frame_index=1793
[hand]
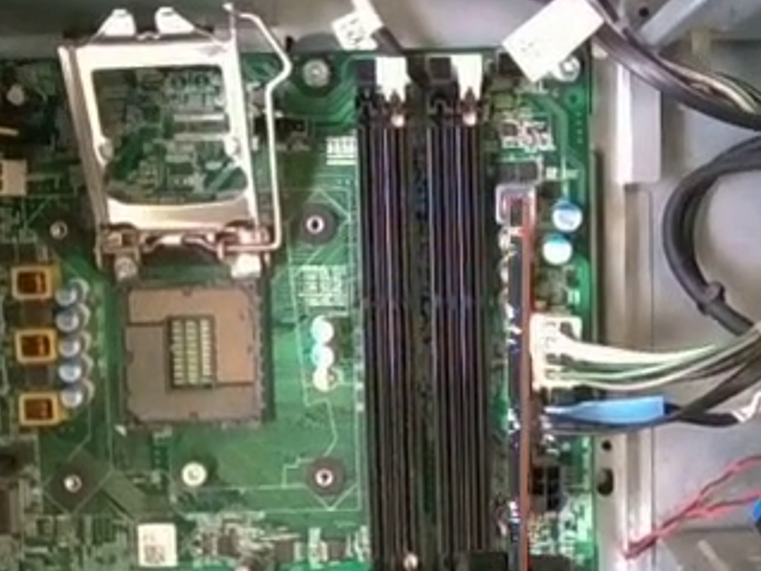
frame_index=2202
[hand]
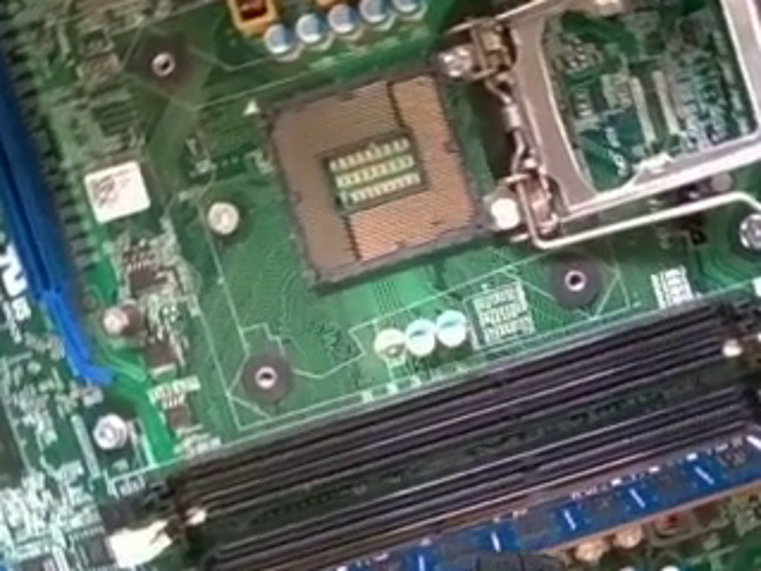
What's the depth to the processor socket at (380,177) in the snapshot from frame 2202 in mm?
217 millimetres.
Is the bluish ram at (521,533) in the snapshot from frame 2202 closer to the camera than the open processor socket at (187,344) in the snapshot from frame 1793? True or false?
True.
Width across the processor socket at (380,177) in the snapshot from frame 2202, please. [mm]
40 millimetres.
